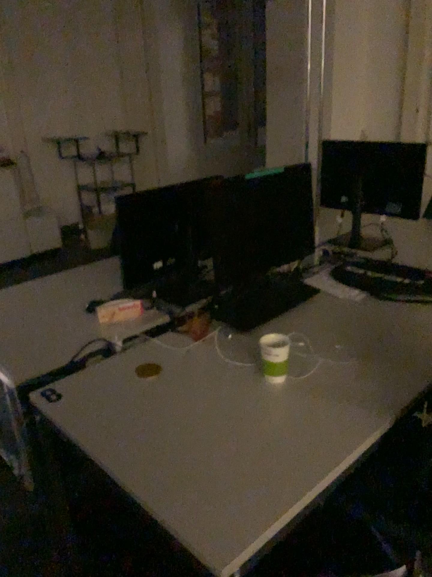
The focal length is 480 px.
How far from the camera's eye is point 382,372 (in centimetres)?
143

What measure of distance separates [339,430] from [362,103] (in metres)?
3.37

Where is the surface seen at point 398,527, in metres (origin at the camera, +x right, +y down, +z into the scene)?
(0.53, 0.71, 1.39)

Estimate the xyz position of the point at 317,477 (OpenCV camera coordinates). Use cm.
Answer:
(22, 41, 102)

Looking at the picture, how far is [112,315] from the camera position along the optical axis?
1826 mm

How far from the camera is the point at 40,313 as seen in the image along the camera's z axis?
6.24 ft

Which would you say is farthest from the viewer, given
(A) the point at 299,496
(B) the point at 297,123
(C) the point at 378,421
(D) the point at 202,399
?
(B) the point at 297,123

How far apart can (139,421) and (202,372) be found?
0.98 ft

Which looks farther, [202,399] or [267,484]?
[202,399]

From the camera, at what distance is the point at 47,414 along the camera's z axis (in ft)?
4.38

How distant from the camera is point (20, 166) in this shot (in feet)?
15.6

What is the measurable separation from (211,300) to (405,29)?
294cm

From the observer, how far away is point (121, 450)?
114cm

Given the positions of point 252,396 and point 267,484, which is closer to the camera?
point 267,484

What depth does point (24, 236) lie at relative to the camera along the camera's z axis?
4.93 meters

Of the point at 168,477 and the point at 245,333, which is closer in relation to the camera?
the point at 168,477

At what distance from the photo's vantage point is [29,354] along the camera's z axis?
164 cm

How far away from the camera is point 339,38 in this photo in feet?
11.6

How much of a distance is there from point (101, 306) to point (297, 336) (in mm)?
759

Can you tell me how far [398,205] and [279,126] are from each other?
1294 millimetres

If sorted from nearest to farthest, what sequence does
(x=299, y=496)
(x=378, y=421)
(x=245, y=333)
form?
(x=299, y=496) < (x=378, y=421) < (x=245, y=333)

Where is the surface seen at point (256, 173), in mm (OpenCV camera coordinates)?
(147, -383, 1710)

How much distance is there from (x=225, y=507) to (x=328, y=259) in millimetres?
1604
